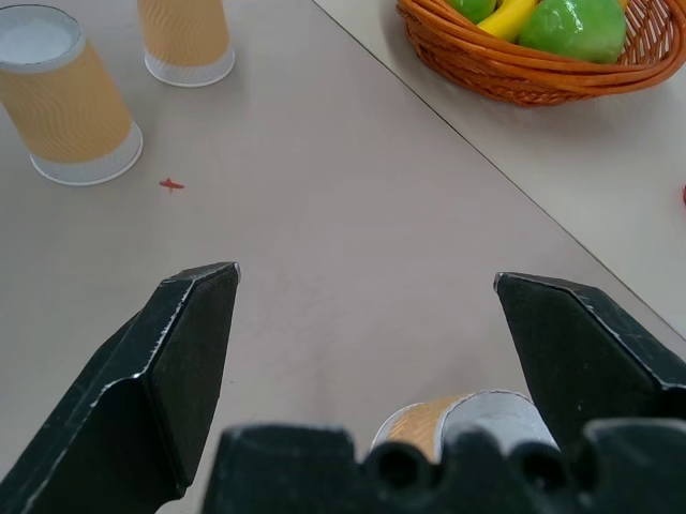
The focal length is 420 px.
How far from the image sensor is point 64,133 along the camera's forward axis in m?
0.247

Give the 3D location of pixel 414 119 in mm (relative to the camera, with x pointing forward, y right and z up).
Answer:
(359, 64, 115)

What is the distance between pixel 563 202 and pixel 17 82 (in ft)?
1.206

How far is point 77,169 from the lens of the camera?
27.4 centimetres

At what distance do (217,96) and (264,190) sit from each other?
10.2cm

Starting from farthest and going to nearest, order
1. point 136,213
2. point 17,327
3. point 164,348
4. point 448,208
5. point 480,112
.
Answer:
1. point 480,112
2. point 448,208
3. point 136,213
4. point 17,327
5. point 164,348

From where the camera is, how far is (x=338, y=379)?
0.243 m

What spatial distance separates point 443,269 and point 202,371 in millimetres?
234

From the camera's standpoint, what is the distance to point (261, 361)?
9.52 inches

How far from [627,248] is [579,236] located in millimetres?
39

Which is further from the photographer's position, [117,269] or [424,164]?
[424,164]

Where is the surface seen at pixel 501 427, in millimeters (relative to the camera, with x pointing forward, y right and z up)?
(159, 61, -65)

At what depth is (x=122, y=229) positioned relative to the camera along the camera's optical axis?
271 millimetres

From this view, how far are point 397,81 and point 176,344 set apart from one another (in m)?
0.366

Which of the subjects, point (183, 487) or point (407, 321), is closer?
point (183, 487)

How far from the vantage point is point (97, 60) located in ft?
0.802

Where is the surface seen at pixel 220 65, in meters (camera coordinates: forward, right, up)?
(0.340, -0.095, 0.152)

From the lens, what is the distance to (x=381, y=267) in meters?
0.284

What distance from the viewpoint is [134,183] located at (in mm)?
290

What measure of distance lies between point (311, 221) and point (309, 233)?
0.011 m

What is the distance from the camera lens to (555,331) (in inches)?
3.13

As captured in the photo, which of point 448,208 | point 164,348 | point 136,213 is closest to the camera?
point 164,348
